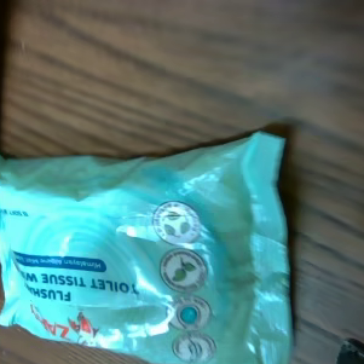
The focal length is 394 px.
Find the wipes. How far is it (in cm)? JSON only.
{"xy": [140, 284], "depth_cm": 12.6}
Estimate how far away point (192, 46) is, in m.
0.12
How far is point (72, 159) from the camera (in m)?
0.14
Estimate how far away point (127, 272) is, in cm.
12.7
